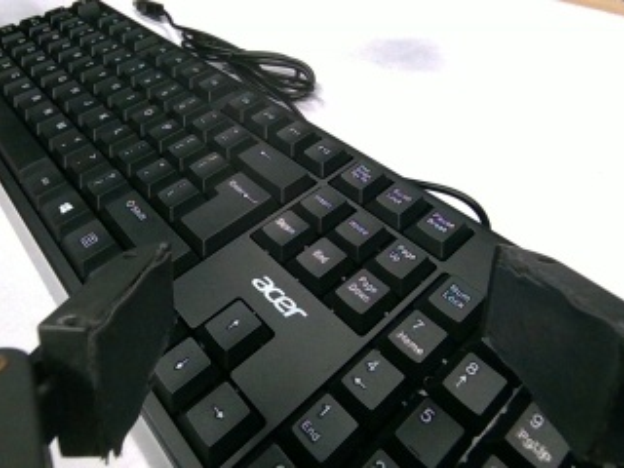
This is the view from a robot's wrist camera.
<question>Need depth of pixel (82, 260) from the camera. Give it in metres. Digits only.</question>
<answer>0.151</answer>
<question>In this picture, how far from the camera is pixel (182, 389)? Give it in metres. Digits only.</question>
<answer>0.120</answer>
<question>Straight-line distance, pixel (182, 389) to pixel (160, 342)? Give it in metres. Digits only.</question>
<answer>0.045</answer>
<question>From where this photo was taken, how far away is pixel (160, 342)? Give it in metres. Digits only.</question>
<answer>0.083</answer>
